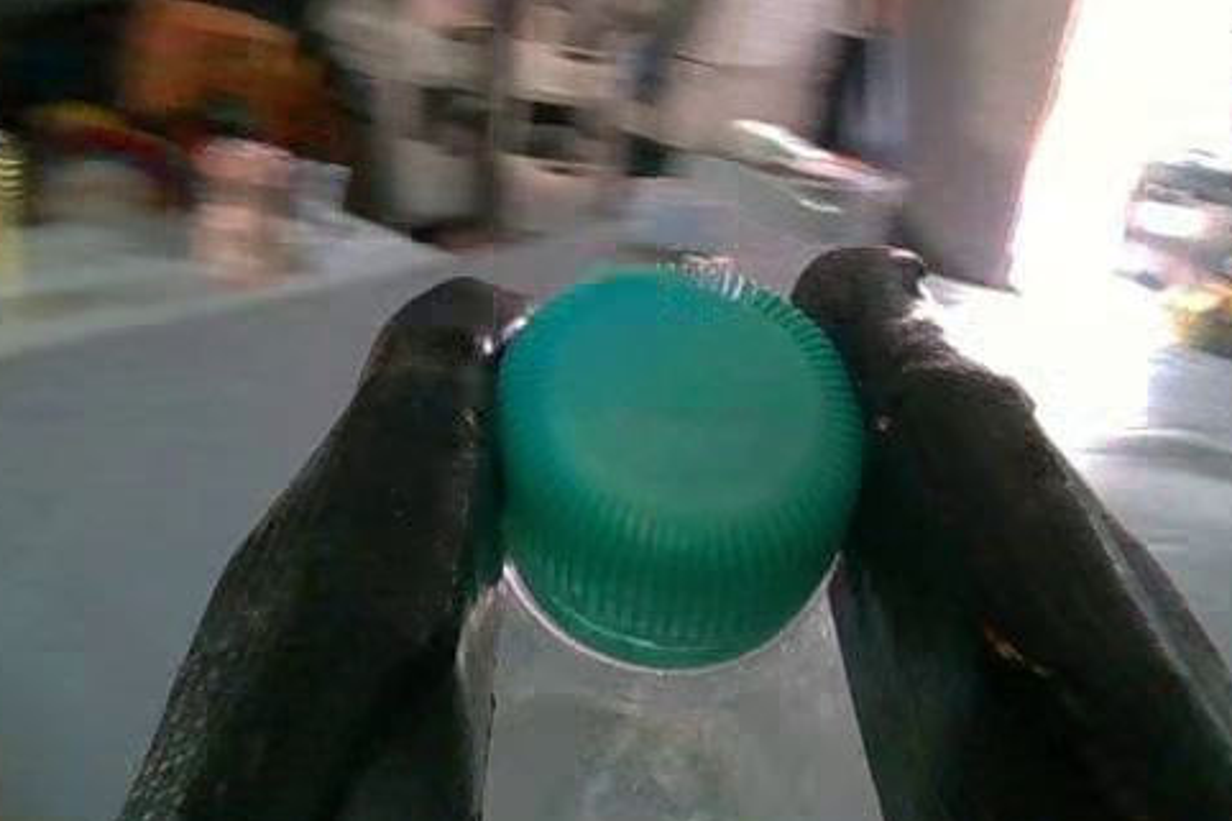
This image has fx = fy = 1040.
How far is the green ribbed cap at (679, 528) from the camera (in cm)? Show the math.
Actual size ≈ 3.2 cm
Endpoints: (679, 274), (679, 666)
Size in the image = 666 - 274 = 392 px
Distance from the camera = focal length × actual size / size in the image = 1040 × 3.2 / 392 = 8.5 cm
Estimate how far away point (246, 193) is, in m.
1.284
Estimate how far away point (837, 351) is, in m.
0.087
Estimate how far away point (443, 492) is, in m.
0.067
